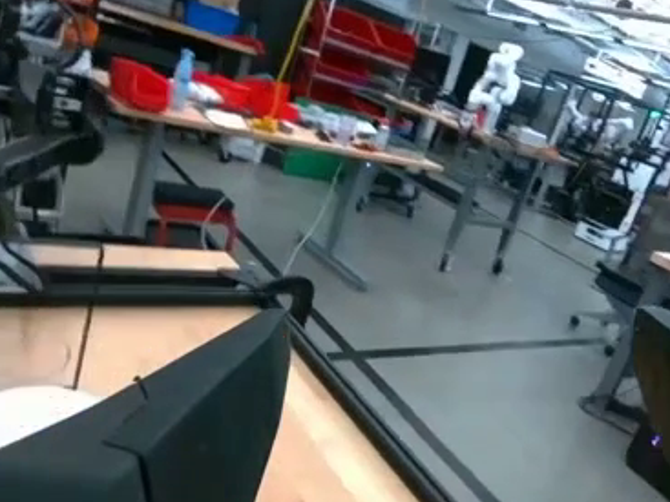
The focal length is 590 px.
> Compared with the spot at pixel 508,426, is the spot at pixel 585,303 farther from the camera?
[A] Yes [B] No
[A] Yes
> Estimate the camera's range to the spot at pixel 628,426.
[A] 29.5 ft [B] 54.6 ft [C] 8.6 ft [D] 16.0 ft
[C] 8.6 ft
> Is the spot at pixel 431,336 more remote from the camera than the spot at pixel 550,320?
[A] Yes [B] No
[B] No
